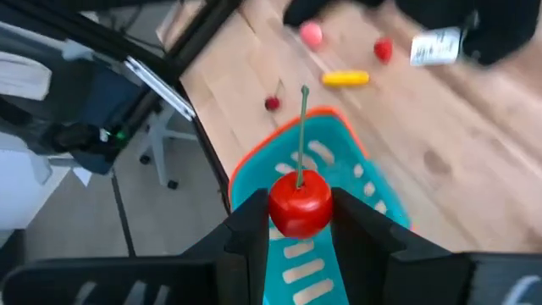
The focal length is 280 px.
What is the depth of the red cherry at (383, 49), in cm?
34.7
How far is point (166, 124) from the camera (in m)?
1.861
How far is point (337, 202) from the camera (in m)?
0.092
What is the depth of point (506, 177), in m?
0.271
